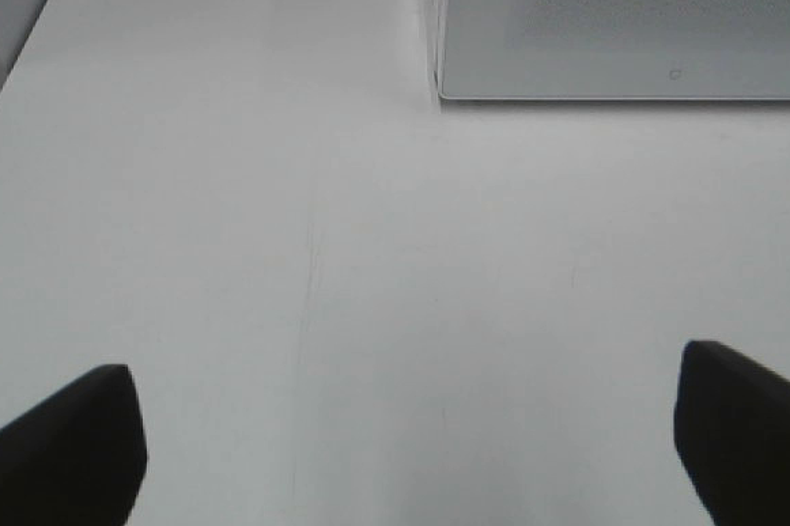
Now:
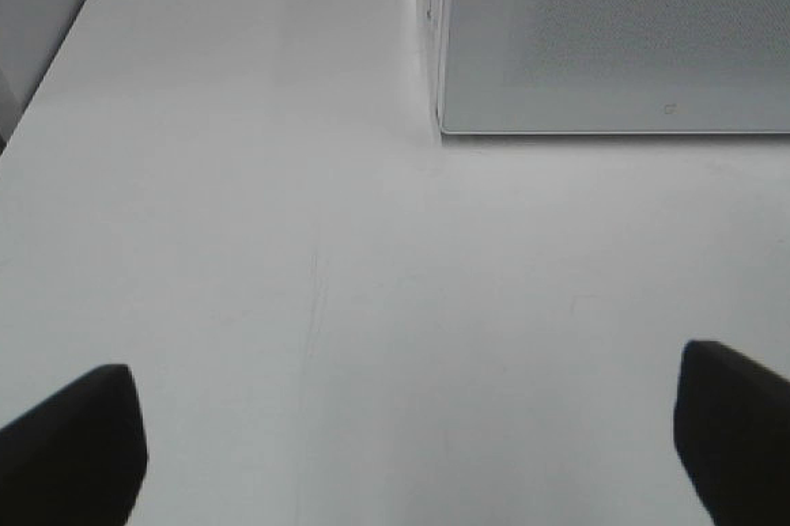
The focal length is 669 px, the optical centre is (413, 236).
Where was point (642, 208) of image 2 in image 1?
[646, 177]
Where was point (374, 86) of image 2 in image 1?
[370, 47]
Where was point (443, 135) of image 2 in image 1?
[442, 100]
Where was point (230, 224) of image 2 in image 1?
[221, 192]
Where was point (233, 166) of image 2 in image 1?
[224, 131]
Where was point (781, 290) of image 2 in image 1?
[786, 262]
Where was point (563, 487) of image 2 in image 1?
[560, 462]
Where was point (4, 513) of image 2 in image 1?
on the gripper
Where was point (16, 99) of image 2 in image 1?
[1, 59]
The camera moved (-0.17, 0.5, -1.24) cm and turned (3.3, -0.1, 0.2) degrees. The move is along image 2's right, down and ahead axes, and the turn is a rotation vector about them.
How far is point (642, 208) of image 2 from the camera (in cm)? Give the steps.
In image 1: (646, 177)
Lens distortion: small
With the camera's turn undone = (646, 177) rotated by (-3.3, 0.1, -0.2) degrees = (646, 215)
Shift in y = 215 - 208 = 7 px, too small to triangulate
Estimated depth ~ 48.7 cm
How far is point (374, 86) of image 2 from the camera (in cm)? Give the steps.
In image 1: (370, 47)
Lens distortion: small
With the camera's turn undone = (370, 47) rotated by (-3.3, 0.1, -0.2) degrees = (371, 88)
Shift in x = 371 - 374 = -3 px, too small to triangulate
Estimated depth ~ 58.1 cm
